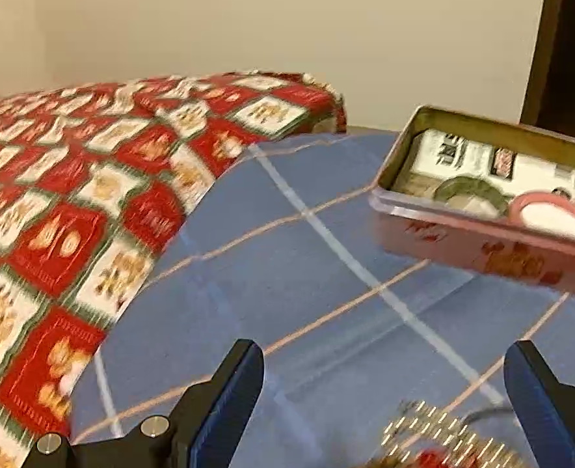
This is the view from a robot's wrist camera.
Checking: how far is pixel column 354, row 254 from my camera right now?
11.0 inches
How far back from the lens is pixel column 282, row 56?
57.2 inches
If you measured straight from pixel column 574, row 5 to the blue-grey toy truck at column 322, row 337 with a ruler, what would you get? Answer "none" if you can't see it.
none
